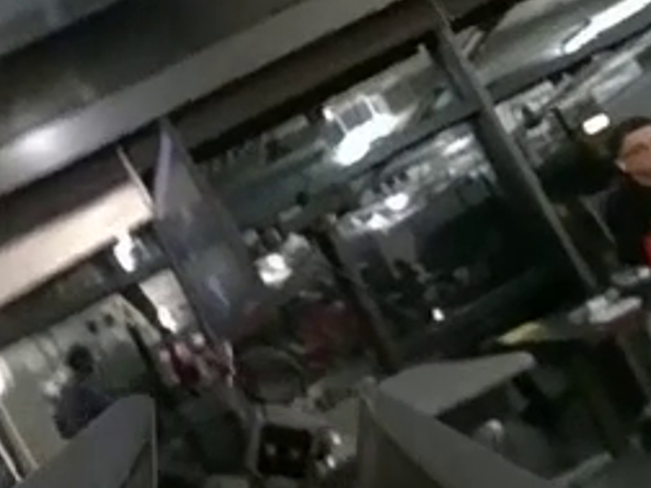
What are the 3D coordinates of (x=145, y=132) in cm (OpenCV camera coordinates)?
(-85.5, -52.6, 393.5)

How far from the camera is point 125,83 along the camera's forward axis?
3.847 meters

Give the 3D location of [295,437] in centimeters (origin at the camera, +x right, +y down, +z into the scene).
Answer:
(-2.4, 14.4, 62.5)

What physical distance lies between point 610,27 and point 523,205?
3.235 feet

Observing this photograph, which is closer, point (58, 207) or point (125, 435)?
point (125, 435)

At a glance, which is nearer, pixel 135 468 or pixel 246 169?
pixel 135 468

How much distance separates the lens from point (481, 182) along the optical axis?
4.333 metres

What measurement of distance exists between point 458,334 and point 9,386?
2.201m

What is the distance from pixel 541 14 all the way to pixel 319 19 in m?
1.143

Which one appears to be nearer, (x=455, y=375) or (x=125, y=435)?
(x=125, y=435)

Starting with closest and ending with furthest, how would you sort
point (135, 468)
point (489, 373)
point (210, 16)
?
1. point (135, 468)
2. point (489, 373)
3. point (210, 16)

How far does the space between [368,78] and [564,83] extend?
0.938 m

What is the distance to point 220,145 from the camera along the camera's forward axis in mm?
4198

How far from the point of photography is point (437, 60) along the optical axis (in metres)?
4.389

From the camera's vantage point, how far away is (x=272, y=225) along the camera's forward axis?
13.845 ft

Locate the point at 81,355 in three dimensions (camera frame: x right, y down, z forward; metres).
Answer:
(-1.200, 0.545, 3.991)

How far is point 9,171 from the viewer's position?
3674mm

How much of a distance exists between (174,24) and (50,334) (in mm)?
1608

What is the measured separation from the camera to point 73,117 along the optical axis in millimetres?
3778

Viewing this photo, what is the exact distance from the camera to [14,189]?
12.243ft

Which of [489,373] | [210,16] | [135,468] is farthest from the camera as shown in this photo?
[210,16]

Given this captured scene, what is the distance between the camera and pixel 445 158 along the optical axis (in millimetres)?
4342

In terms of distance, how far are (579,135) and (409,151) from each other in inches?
31.41
